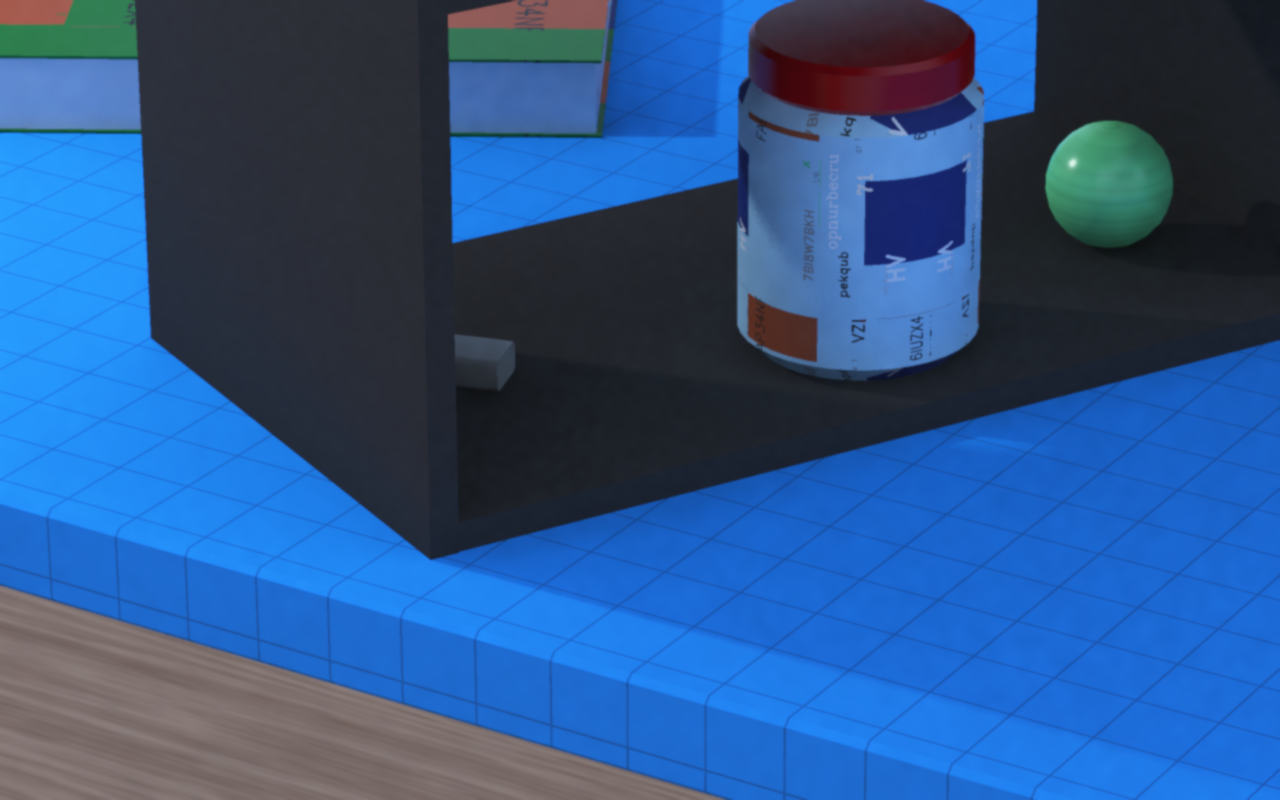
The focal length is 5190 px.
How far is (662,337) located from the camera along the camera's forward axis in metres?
1.572

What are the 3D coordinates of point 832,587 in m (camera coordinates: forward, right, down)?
(1.437, 0.053, 0.052)

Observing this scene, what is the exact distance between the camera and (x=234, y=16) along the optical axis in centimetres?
149.0

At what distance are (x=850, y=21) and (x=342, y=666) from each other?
25.3 centimetres

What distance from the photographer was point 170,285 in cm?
157.4

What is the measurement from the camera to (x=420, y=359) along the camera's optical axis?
1432mm

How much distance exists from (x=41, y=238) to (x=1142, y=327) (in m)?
0.358

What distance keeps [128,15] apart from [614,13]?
183 millimetres

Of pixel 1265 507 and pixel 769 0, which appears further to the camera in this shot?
pixel 769 0

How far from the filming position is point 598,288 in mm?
1607

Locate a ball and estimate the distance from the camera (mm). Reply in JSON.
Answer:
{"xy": [1109, 184], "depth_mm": 1610}

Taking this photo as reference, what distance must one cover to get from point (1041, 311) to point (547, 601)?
0.762 ft

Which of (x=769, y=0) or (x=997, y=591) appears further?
(x=769, y=0)

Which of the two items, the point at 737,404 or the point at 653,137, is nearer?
the point at 737,404

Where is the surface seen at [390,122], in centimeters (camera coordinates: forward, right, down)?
(141.6, -6.8, -7.6)

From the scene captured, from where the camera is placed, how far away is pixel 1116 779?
1.336 metres

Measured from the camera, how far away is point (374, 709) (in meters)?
3.315

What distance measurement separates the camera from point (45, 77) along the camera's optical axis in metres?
1.747
